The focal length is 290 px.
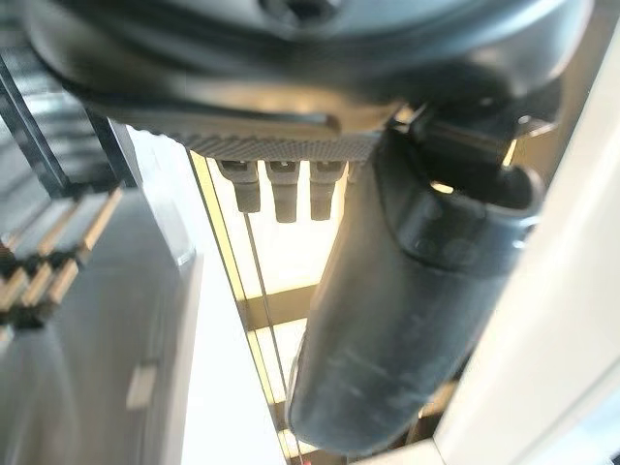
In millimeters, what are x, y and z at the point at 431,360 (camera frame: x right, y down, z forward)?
(22, 24, 61)

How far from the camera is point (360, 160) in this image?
3.46 inches

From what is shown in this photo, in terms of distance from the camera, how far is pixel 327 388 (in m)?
0.072

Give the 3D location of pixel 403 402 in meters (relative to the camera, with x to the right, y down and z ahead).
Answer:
(0.018, 0.036, 0.068)

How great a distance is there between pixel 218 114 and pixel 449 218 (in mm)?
43

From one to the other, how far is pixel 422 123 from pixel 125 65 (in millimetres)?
49

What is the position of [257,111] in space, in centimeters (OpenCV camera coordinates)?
(-1.2, -2.3, 5.2)

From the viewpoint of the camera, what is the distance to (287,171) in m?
0.121

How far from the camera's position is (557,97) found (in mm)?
50

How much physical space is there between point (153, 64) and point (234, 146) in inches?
1.29

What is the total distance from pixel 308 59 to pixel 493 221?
0.123 ft

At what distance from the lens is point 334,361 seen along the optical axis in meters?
0.067

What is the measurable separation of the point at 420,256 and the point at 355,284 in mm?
15

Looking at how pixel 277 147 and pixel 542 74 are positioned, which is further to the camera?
pixel 277 147

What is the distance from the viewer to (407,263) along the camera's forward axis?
0.051 metres

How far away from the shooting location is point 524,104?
0.163ft

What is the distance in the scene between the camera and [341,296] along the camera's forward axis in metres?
0.061

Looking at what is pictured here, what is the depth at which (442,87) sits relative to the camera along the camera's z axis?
0.155ft

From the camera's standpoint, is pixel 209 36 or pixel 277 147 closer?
pixel 209 36

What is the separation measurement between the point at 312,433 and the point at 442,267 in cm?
6.1
